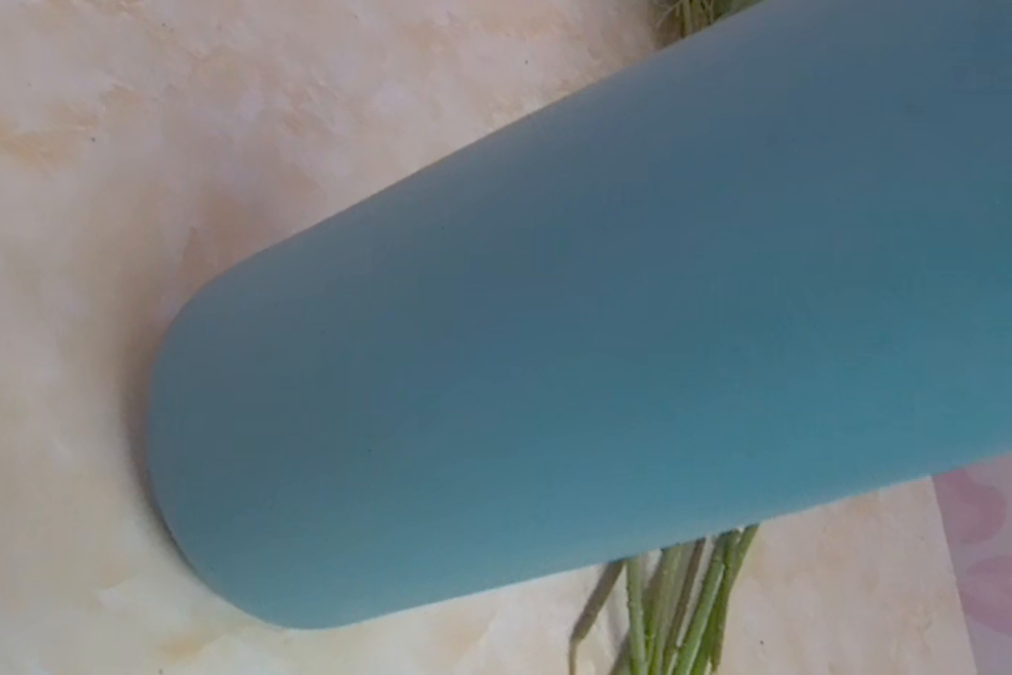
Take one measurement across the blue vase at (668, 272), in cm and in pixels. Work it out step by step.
Physical size ≈ 7.7 cm
Endpoints: (596, 85), (764, 516)
Size in the image = √((764 − 596)² + (516 − 85)²) = 463 px
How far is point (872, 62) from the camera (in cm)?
13.5
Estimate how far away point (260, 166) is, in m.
0.310
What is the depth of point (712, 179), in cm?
14.8
